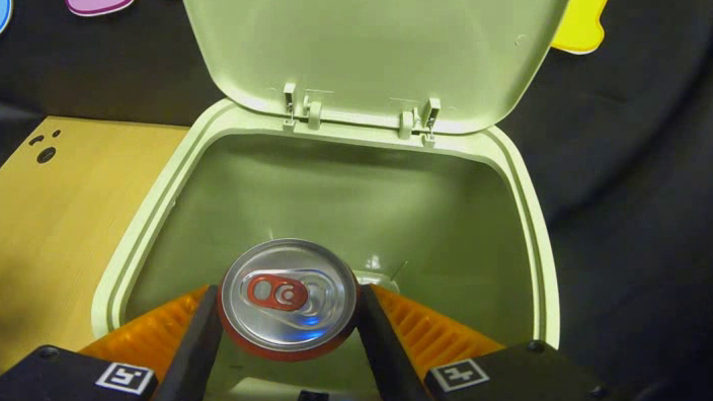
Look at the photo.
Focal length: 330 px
Input: Tell me the distance between the camera and the bin at pixel x=125, y=258. Give it in meters. A rough figure will do. Answer in JSON.
Output: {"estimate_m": 0.12}
Input: Find the distance between the can at pixel x=288, y=296 and the camera. Give it in meters. A rough figure will do. Answer in JSON.
Output: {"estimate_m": 0.13}
Input: Would the spot at x=300, y=10 be more than 0.2 meters from the camera in this shot? Answer in JSON.
Output: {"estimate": false}
Input: Give me the direct distance from the bin at pixel x=125, y=258 to the can at pixel x=288, y=296. Give it in meters. A rough figure will do. Answer in JSON.
Output: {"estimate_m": 0.08}
Input: Determine the additional camera distance of the spot at x=241, y=144 over the spot at x=409, y=343. Give it in meters. A rough figure will do. Answer in JSON.
Output: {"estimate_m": 0.11}
Input: Answer this for the image: the spot at x=131, y=20 closer to the camera than the spot at x=145, y=81? Answer in JSON.
Output: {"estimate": true}
